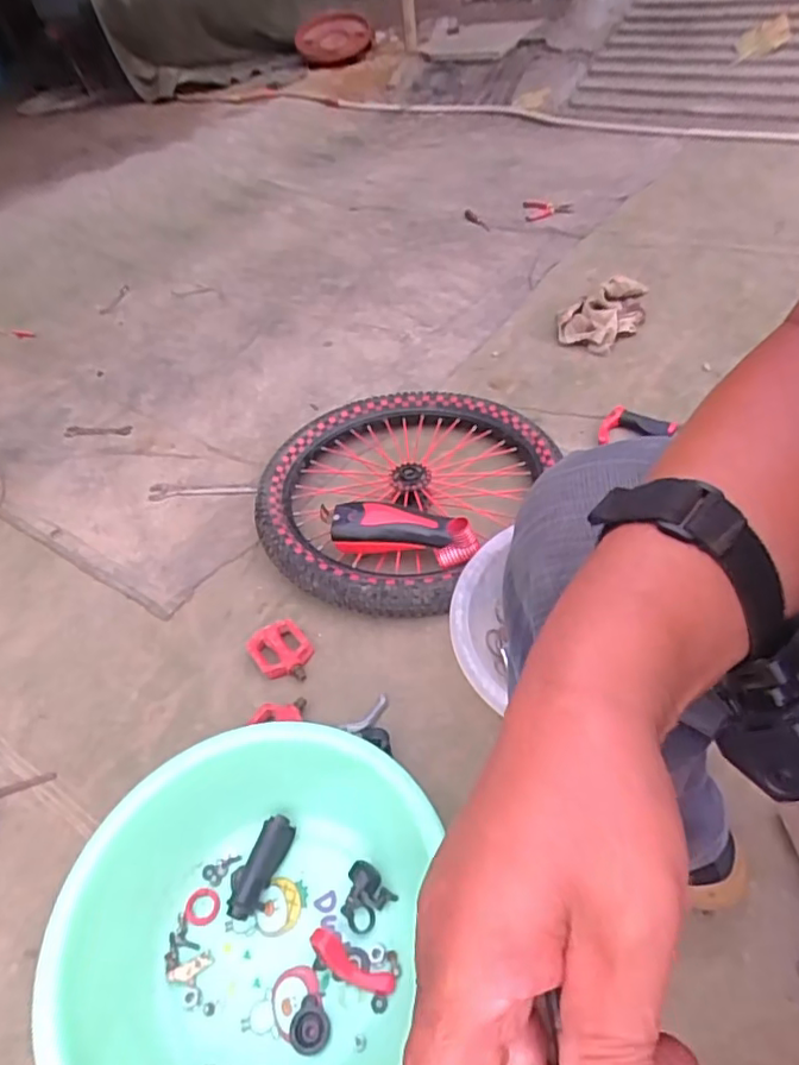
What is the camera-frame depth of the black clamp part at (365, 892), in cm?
66.9
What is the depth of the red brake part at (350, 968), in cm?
62.6
